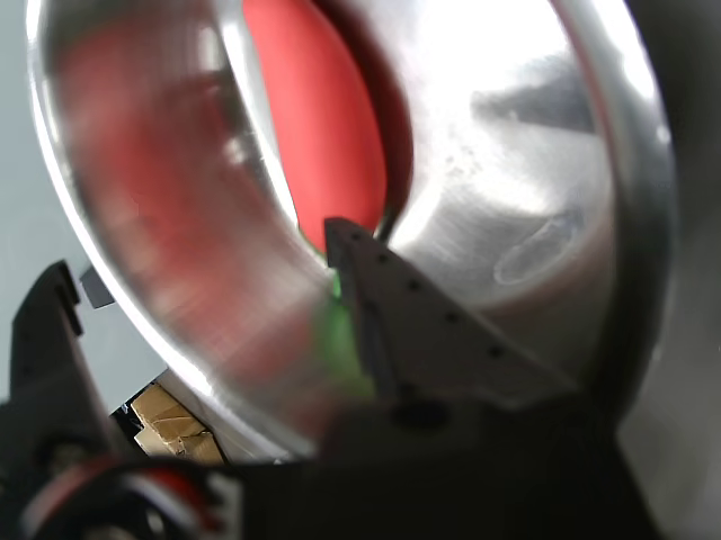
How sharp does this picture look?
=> It is rather blurry, especially around the gripper in the foreground.
Distance of the surface at x=43, y=19 from the lens?
=> ~12.2cm
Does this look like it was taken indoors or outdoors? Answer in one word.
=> Indoors
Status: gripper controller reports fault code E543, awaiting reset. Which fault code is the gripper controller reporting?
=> The gripper controller is reporting fault code E543.
If I'm looking through this camera, how far away is the point at x=530, y=203?
=> ~16.1cm
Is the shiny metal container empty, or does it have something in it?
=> Something in it
